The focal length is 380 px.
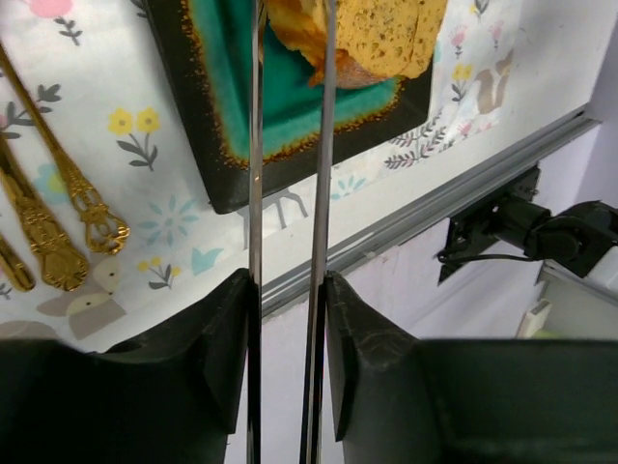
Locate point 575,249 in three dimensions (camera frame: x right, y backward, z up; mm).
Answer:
(312, -428, -16)

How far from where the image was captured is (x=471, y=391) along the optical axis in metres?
0.03

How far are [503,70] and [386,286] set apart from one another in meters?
0.27

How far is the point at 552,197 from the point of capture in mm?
657

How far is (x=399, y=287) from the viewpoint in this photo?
48.1 cm

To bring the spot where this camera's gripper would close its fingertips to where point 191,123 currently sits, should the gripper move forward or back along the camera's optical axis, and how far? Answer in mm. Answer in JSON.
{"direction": "forward", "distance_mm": 67}

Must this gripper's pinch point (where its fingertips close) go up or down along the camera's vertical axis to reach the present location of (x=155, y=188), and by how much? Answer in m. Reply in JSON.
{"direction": "up", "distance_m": 0.047}

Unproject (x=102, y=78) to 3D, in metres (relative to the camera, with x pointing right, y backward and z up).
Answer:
(-0.105, -0.199, 0.083)

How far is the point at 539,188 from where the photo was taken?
1.970 ft

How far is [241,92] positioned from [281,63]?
0.03 metres

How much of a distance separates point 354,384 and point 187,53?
0.20m

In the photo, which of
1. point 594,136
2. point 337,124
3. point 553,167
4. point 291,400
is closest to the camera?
point 337,124

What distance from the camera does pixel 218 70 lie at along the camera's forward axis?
22.0 centimetres

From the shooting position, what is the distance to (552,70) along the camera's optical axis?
0.47 meters

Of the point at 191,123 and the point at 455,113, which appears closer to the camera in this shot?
the point at 191,123

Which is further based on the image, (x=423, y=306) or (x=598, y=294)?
(x=598, y=294)

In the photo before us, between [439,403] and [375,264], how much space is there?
393 mm

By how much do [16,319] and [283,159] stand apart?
0.646 ft

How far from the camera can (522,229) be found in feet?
1.59

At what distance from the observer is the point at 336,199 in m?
0.34

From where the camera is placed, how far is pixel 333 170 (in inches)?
12.85

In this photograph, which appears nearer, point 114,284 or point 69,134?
point 69,134

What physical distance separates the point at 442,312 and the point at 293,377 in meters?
0.30

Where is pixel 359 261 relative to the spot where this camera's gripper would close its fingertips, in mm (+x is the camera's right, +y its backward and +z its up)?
(67, -257, -11)

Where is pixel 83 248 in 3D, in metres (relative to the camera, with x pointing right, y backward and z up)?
(-0.135, -0.233, -0.008)

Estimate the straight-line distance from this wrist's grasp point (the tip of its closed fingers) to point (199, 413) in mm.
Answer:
75

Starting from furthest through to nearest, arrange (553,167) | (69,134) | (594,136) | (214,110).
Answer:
(594,136), (553,167), (214,110), (69,134)
